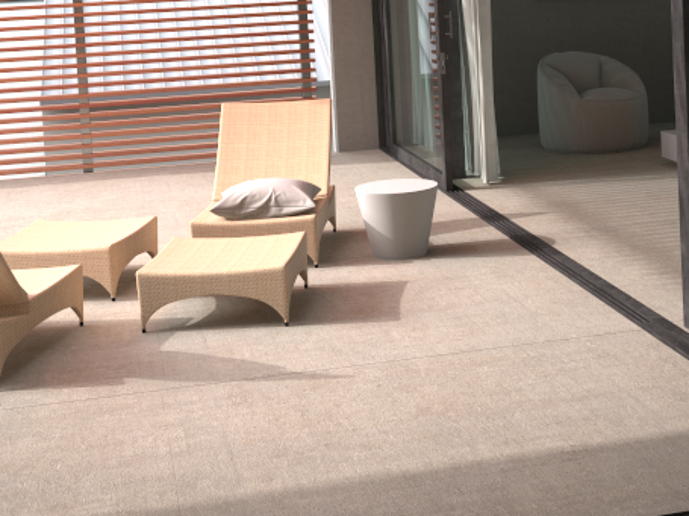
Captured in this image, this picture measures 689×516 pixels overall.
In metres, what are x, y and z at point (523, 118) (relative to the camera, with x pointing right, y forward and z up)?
(1.62, 12.10, 1.25)

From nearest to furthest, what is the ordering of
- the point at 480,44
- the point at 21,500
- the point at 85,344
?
1. the point at 21,500
2. the point at 85,344
3. the point at 480,44

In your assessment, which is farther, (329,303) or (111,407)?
(329,303)

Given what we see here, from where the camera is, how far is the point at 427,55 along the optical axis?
9761 mm

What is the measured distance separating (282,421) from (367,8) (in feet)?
23.2

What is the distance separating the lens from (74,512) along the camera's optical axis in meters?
4.51

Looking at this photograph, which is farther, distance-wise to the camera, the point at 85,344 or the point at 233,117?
the point at 233,117

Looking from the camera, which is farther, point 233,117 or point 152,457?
point 233,117

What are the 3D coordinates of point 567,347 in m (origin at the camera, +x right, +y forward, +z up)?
(0.95, 5.80, -0.38)

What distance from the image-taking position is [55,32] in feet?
50.4

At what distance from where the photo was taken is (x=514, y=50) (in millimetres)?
11956

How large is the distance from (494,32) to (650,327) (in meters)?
6.42

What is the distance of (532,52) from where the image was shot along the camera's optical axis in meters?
12.0

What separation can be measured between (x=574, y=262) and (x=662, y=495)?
302 cm

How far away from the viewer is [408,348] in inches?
234

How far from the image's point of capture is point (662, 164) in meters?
10.1

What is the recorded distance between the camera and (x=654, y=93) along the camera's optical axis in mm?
12262

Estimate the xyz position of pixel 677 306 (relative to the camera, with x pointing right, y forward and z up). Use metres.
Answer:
(1.54, 6.21, -0.23)

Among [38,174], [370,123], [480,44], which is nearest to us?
[480,44]

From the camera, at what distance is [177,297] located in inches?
254

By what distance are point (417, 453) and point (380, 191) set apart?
9.74 feet

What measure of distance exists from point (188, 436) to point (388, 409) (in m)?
0.74

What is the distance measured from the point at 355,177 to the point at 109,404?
5191 millimetres
